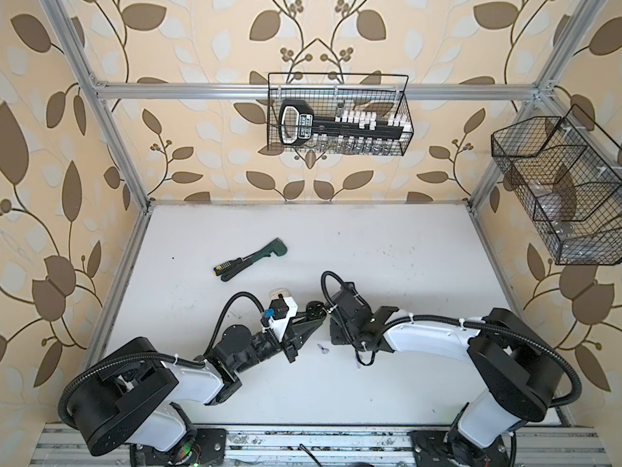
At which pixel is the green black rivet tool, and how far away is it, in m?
(277, 247), 1.087 m
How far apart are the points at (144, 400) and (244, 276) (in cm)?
60.8
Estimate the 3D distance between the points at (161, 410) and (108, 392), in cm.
16.3
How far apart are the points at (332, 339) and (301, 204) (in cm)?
56.7
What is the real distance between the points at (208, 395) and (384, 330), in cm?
33.5
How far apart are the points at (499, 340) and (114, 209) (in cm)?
105.4
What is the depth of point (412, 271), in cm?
105.6
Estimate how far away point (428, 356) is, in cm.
56.7
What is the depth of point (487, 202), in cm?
120.6
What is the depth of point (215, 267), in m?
1.031
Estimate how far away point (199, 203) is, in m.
1.223
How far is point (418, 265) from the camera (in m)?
1.058
